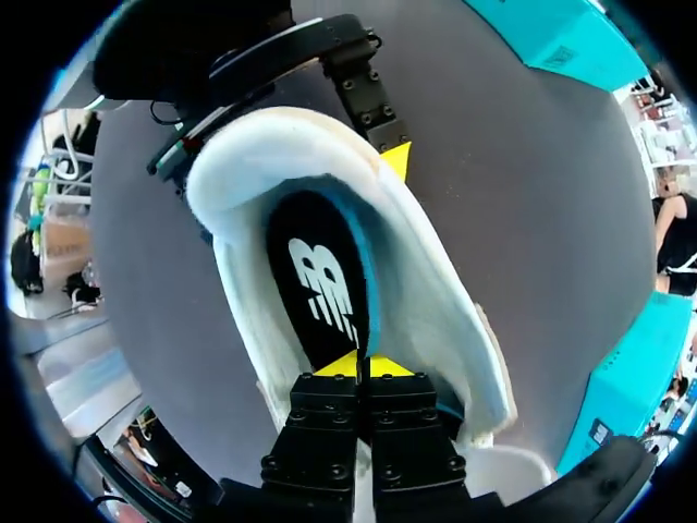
depth of point 332,429: 0.062 metres
real distance point 332,429 to point 416,129: 0.186 metres
point 383,154 camera range: 0.101 metres
point 555,300 depth estimate: 0.164 metres
point 555,300 → point 514,371 length: 0.081 metres
distance between point 383,154 and point 301,430: 0.120 metres
viewer distance to point 327,94: 0.142 metres
more distant of point 301,430 / point 514,371: point 514,371
